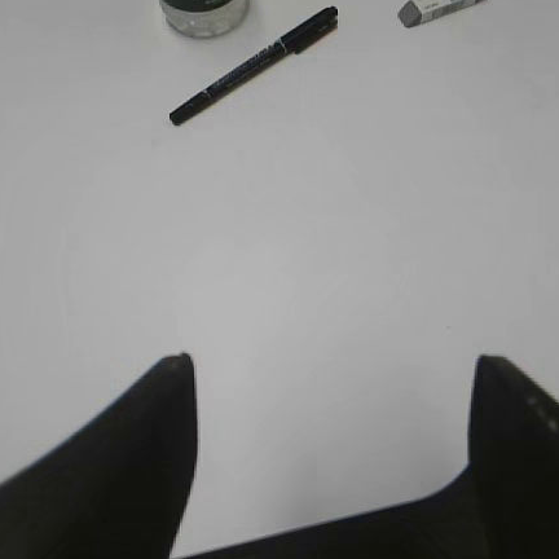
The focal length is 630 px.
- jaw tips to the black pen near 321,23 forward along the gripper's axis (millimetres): 362
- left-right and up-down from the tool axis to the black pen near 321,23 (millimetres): 3 left, 47 up
